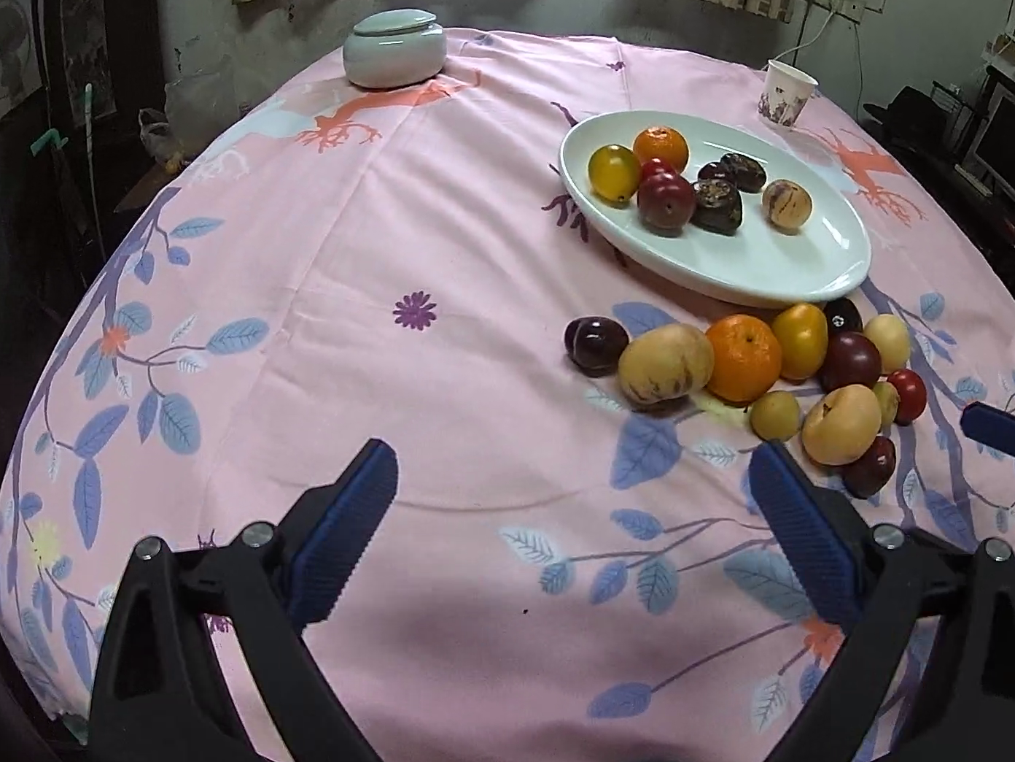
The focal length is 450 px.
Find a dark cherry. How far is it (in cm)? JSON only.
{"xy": [593, 341], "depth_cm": 21.2}
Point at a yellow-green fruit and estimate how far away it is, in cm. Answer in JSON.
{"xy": [776, 417], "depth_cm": 19.7}
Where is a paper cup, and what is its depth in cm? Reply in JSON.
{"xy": [788, 90], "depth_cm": 46.9}
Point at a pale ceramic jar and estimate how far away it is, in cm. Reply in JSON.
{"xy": [395, 47], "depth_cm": 43.4}
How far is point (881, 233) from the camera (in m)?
0.365
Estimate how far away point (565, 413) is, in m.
0.206
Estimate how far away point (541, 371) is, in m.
0.221
